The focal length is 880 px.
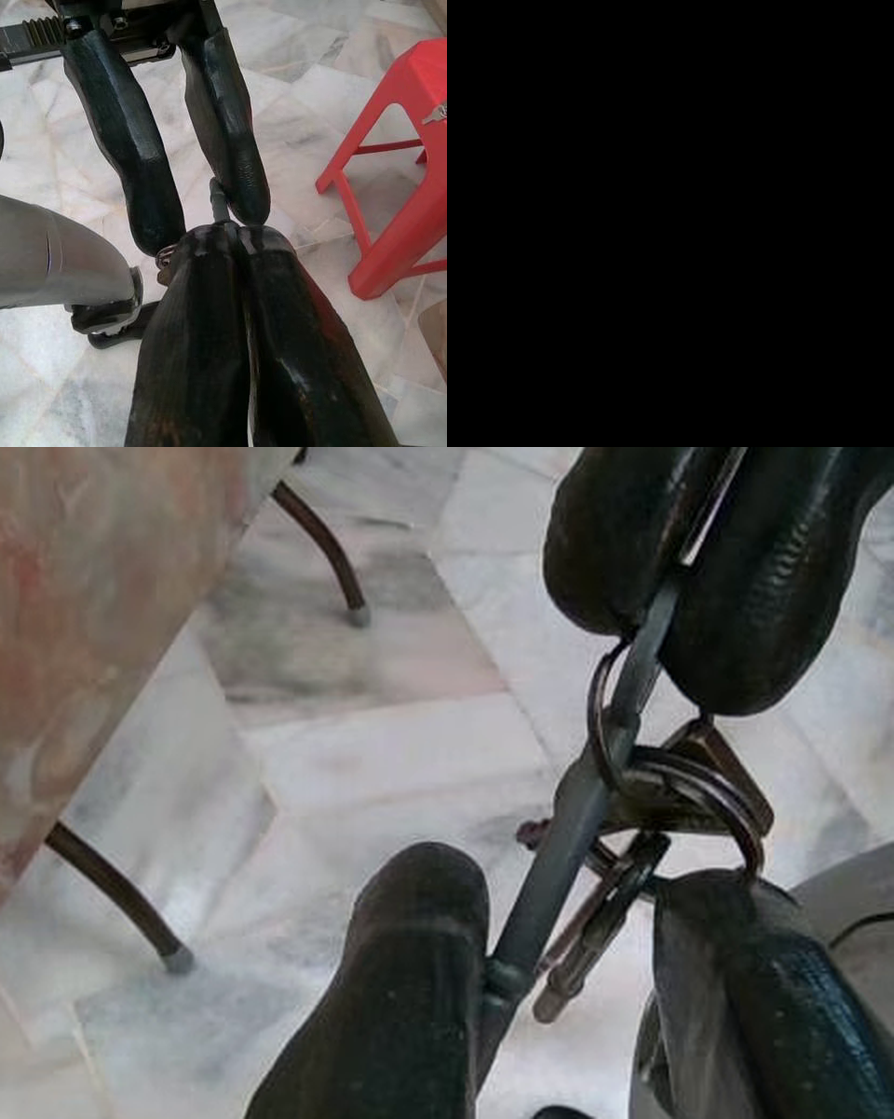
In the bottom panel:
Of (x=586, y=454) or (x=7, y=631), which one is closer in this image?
(x=586, y=454)

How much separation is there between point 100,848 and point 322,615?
14.79 inches

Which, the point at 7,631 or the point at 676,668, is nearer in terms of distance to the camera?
the point at 676,668

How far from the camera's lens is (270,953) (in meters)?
0.85

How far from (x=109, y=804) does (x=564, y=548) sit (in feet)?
2.93

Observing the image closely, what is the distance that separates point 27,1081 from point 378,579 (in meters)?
0.68

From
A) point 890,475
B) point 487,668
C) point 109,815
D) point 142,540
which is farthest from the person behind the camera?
point 487,668

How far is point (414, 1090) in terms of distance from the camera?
2.35 inches

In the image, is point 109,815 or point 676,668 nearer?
point 676,668

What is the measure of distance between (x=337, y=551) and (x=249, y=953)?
0.45 metres

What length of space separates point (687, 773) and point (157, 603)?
669mm

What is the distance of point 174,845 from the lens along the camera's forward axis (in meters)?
0.90

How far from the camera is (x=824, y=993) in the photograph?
2.62 inches

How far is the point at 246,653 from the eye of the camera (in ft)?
3.39

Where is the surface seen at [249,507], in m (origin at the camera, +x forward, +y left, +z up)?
(0.817, 0.176, 0.246)

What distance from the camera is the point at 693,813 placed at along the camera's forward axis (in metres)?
0.10

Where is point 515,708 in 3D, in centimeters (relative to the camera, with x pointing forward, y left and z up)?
(103.1, -8.2, 8.6)

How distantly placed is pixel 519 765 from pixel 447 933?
2.995 ft

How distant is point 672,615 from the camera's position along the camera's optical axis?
0.10 meters

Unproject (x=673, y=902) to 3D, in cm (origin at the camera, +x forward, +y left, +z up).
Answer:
(8.9, -2.4, -1.3)

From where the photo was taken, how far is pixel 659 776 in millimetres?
103

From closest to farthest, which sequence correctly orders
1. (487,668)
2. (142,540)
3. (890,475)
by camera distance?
(890,475) → (142,540) → (487,668)

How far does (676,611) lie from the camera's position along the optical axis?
101 mm
